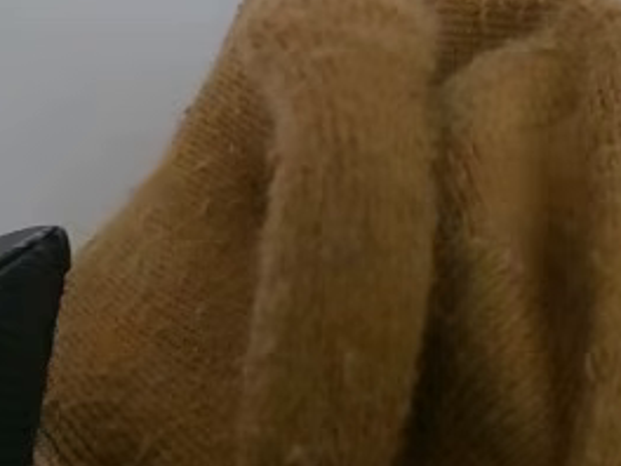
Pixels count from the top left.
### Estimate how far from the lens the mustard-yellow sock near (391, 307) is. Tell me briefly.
Estimated at 7.4 cm.

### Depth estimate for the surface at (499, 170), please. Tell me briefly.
8.5 cm from the camera.

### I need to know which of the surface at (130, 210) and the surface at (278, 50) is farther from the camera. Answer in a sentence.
The more distant is the surface at (130, 210).

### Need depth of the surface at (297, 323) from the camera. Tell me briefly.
Estimated at 7.3 cm.

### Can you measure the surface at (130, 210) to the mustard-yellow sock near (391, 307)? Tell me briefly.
4.6 cm

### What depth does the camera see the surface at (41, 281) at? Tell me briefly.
Somewhere near 9.1 cm.

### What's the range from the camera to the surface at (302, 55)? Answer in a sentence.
That's 8.4 cm.

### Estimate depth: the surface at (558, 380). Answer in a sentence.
I'd estimate 7.8 cm.

